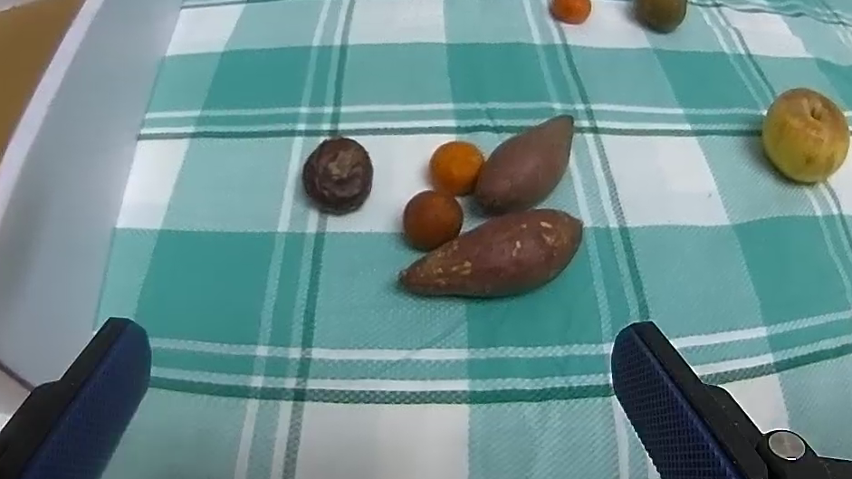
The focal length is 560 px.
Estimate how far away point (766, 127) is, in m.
0.312
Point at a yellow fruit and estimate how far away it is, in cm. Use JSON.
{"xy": [804, 127], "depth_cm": 28.1}
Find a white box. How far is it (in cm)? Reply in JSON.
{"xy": [20, 302], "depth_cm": 20.8}
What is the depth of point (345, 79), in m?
0.401
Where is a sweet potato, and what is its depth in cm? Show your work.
Location: (512, 253)
Edges: (400, 275), (579, 241)
Apparent size = √((579 − 400)² + (275 − 241)²) = 182 px
Physical size ≈ 9.0 cm
Depth = focal length × physical size ÷ apparent size = 560 × 9.0 ÷ 182 = 27.7 cm
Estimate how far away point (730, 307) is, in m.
0.254
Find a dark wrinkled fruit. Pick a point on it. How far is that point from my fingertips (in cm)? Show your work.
Where the fingertips would meet: at (377, 311), depth ≈ 13.1 cm
Dark wrinkled fruit: at (337, 172), depth ≈ 31.3 cm
Forward = object depth − fingertip depth = 31.3 − 13.1 = 18.2 cm
Right of the fingertips ≈ -2.3 cm
Down from the fingertips ≈ -3.1 cm
Straight-line distance = √(forward² + right² + down²) = √(18.2² + (-2.3)² + (-3.1)²) = 18.6 cm
